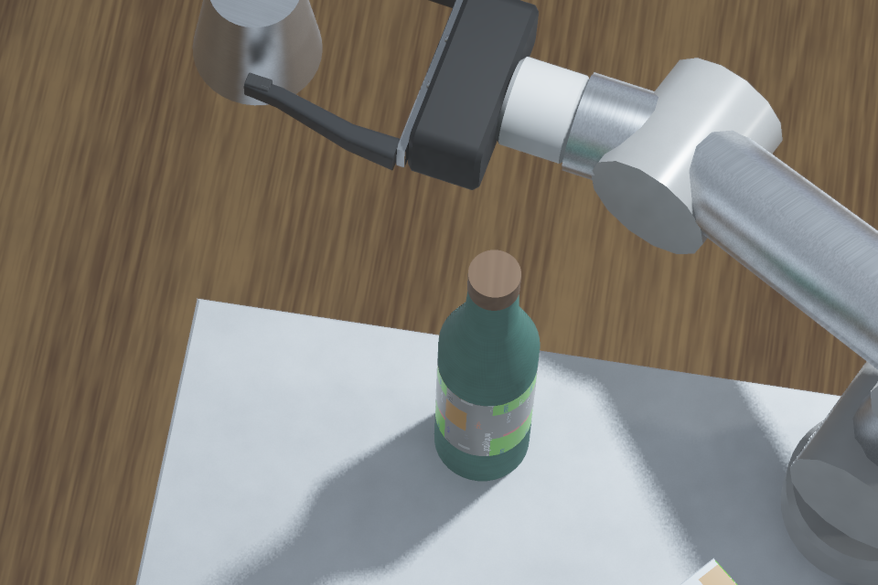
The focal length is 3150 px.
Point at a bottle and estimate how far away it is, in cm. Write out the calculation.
Pixel: (487, 374)
Edge pixels: (437, 362), (537, 368)
Size in the image = √((537 - 437)² + (368 - 362)²) = 100 px
Actual size ≈ 5.9 cm
Depth = focal length × actual size / size in the image = 3150 × 5.9 / 100 = 185.8 cm
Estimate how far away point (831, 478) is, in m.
1.850
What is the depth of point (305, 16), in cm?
193.6
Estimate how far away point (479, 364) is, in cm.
182.8
